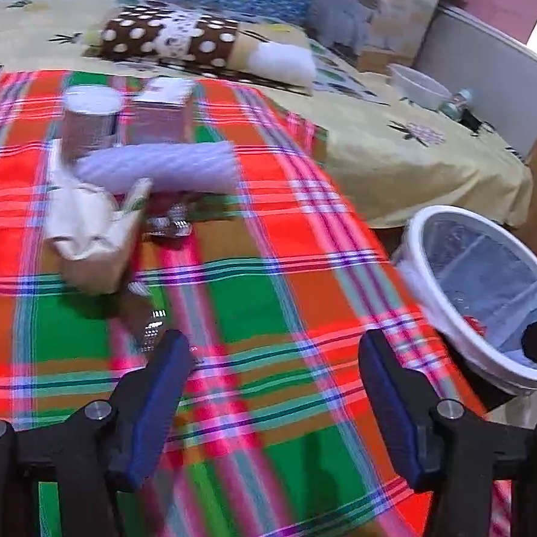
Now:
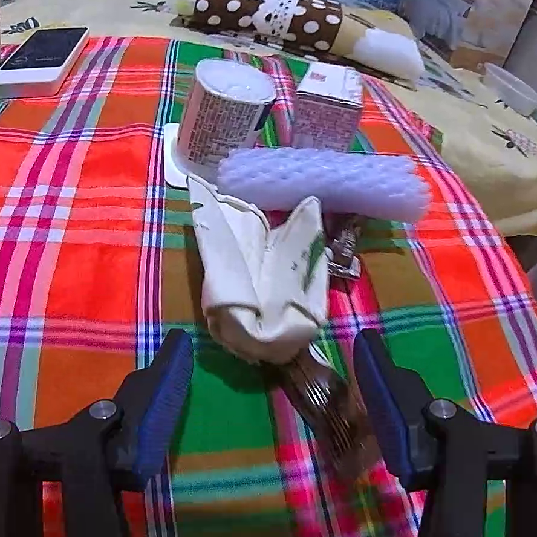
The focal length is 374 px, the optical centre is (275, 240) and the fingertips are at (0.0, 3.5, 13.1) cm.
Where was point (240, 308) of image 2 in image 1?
[60, 241]
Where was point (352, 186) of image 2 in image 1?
[172, 167]
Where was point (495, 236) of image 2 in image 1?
[341, 205]
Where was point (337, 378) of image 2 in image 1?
[152, 305]
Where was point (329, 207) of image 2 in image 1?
[158, 185]
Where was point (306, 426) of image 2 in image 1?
[133, 344]
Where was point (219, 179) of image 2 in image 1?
[78, 173]
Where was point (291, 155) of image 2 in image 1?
[130, 150]
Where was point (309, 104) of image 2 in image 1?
[143, 110]
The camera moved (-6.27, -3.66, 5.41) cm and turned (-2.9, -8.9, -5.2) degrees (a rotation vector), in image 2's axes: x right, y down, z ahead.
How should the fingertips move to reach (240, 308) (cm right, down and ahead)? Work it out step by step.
In image 1: (60, 241)
Lens distortion: too large to triangulate
Estimated depth ≈ 11.5 cm
Right of the camera = (x − centre x) × depth ÷ focal length = (240 − 275) × 11.5 ÷ 374 = -1.1 cm
Down from the camera = (y − centre y) × depth ÷ focal length = (308 − 240) × 11.5 ÷ 374 = 2.1 cm
From the fingertips = (right, down, depth) − fingertips = (-1.1, 2.1, 11.5) − (0.0, 3.5, 13.1) = (-1.1, -1.4, -1.6) cm
Is that point where the fingertips would close? maybe
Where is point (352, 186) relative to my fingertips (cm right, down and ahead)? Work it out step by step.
In image 1: (172, 167)
Lens distortion: small
With the camera's turn undone = (172, 167) rotated by (2.9, 8.9, 5.2) degrees = (239, 143)
Disparity in x = 239 − 352 = -113 px
Pixels from centre = 239 − 275 = -36 px
Depth = (focal length × move right − pixels from centre × move ahead) ÷ disparity = (374 × (-6.27) − (-36) × 5.41) ÷ (-113) = (-2344.98 − (-194.76)) ÷ (-113) = -2150.22 ÷ (-113) = 19.0 cm
Right of the camera = (x − centre x) × depth ÷ focal length = (352 − 275) × 19.0 ÷ 374 = 3.9 cm
Down from the camera = (y − centre y) × depth ÷ focal length = (186 − 240) × 19.0 ÷ 374 = -2.7 cm
From the fingertips = (right, down, depth) − fingertips = (3.9, -2.7, 19.0) − (0.0, 3.5, 13.1) = (3.9, -6.2, 5.9) cm
Is that point where the fingertips would close? no
